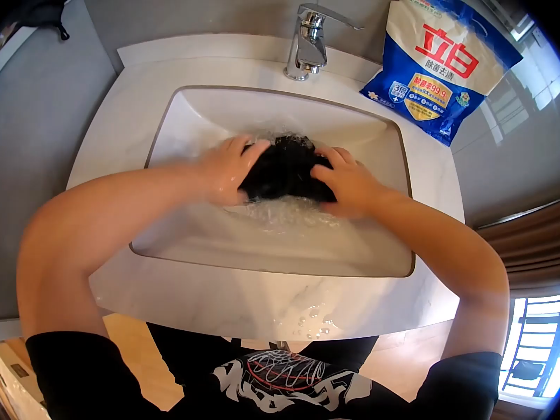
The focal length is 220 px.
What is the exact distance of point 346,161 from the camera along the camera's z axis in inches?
13.94

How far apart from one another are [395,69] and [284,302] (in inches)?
16.65

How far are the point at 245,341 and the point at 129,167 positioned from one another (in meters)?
0.575

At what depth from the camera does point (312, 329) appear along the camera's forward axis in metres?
0.247

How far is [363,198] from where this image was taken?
1.048 feet

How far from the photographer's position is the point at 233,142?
347 millimetres

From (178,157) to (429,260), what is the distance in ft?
1.475

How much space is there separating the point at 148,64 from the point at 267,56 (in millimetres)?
263

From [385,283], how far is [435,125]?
0.347 metres

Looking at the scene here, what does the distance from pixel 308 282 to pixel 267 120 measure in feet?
1.043

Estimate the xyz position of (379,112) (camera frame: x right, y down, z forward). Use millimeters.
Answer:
(200, -197, 367)

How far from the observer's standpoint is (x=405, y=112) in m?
0.353

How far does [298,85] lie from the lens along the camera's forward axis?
351mm

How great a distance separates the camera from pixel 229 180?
32.3cm

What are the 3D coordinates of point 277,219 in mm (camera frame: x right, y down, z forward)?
(-5, 17, 403)

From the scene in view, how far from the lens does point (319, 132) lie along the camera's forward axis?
440 mm

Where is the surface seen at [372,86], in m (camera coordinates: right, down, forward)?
(0.183, -0.245, 0.346)

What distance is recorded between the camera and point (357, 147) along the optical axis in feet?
1.453
